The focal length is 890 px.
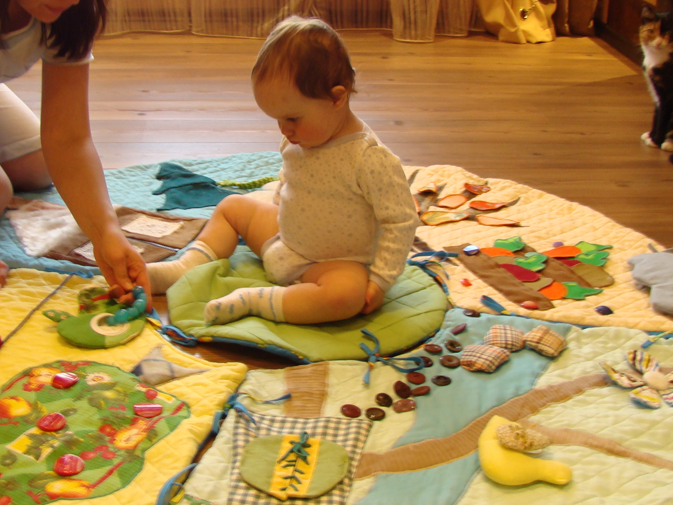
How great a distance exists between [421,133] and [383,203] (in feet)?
3.63

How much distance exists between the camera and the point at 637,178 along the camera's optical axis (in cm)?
228

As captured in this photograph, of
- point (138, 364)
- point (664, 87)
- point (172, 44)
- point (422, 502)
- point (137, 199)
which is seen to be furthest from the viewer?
point (172, 44)

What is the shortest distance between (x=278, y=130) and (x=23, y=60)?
0.97 meters

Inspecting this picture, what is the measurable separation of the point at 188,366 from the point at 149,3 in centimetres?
252

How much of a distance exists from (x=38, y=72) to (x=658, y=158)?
1975mm

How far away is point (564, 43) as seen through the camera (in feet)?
11.8

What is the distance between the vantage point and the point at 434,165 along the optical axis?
2.28 m

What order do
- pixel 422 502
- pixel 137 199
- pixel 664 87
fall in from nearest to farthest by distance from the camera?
pixel 422 502
pixel 137 199
pixel 664 87

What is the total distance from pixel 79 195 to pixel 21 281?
7.4 inches

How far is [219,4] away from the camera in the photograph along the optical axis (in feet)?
11.7

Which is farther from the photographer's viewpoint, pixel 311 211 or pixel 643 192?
pixel 643 192

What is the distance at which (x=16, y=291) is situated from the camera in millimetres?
1555

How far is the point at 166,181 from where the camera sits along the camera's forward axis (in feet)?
6.92

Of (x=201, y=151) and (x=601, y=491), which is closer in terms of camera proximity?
(x=601, y=491)

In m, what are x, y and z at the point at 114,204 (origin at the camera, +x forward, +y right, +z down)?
(1.97, -0.50, -0.11)

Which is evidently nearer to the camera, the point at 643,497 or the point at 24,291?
the point at 643,497

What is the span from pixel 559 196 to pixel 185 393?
1.16m

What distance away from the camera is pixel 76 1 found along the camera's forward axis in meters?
1.39

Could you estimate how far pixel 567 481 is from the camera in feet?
3.94

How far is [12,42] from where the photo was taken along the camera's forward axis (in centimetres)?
160

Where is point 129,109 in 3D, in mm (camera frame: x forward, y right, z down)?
(2642, -624, -431)

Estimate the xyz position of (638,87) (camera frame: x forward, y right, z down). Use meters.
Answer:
(3.06, 1.02, -0.56)
